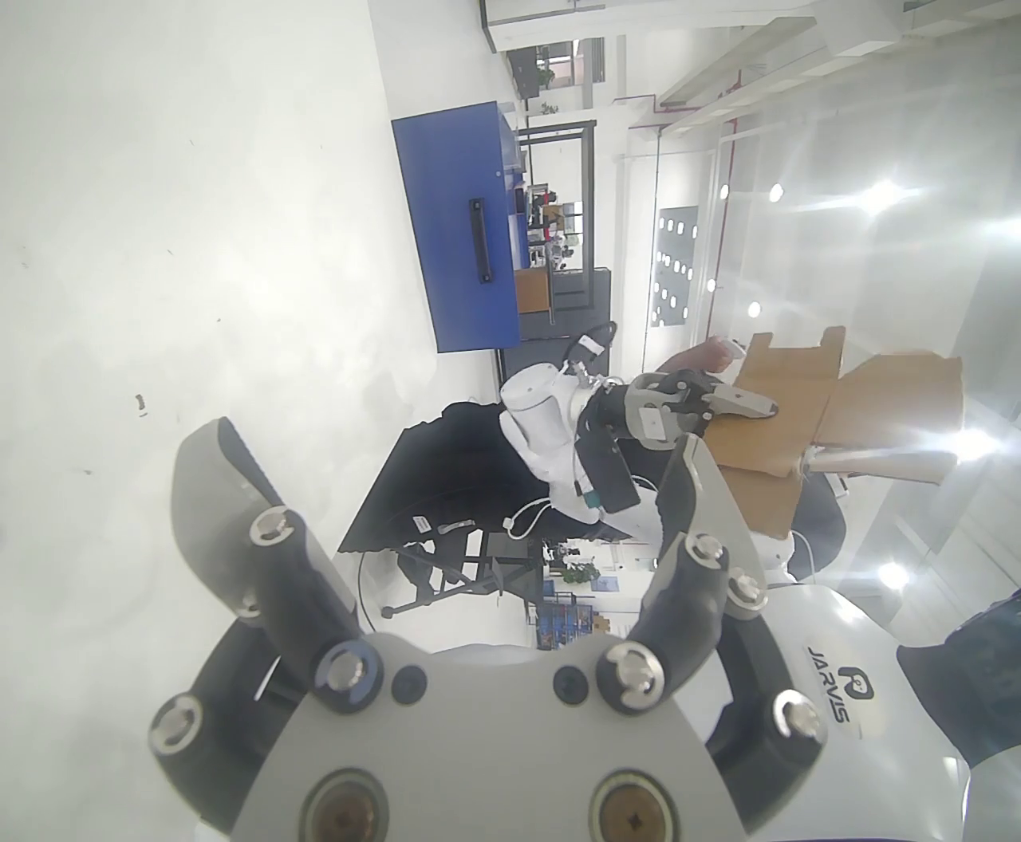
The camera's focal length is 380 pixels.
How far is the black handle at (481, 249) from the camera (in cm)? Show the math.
Physical size ≈ 13.7 cm
Edges: (475, 198), (485, 282)
Size in the image = sqrt((485 - 475)^2 + (282 - 198)^2) = 85 px
Distance = focal length * physical size / size in the image = 380 * 13.7 / 85 = 61.2 cm
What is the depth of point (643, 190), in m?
6.494
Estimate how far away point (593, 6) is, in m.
4.224
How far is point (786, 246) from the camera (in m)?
4.973
